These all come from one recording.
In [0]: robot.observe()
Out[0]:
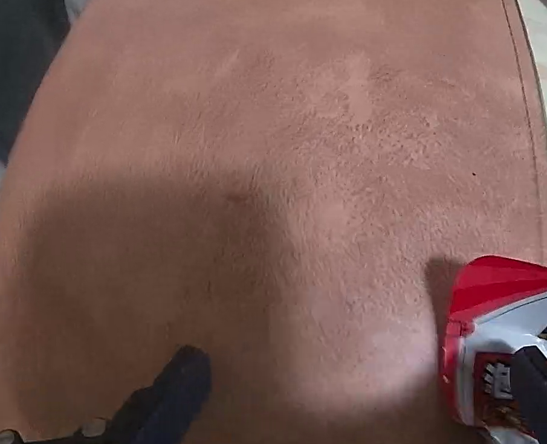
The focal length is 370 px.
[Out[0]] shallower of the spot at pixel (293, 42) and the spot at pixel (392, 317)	the spot at pixel (392, 317)
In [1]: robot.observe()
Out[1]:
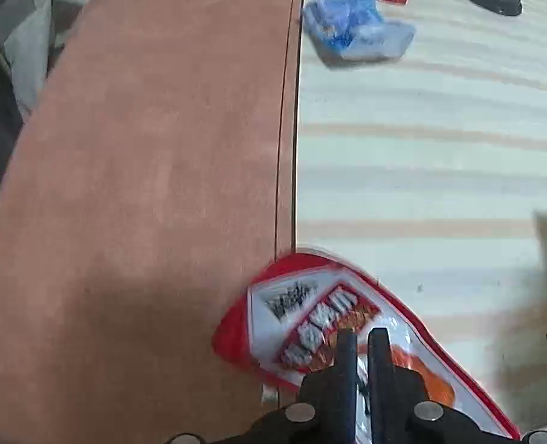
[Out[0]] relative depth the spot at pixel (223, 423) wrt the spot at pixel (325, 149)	-31 millimetres
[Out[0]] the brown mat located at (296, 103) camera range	151 millimetres
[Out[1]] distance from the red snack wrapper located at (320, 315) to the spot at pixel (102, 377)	129 millimetres
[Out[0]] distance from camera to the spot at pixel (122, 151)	149 millimetres
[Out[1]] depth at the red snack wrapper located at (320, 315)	172 millimetres
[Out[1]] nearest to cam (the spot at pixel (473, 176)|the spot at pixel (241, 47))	the spot at pixel (473, 176)
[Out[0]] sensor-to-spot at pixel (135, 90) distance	160 millimetres
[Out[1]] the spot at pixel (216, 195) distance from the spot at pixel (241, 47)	155 millimetres
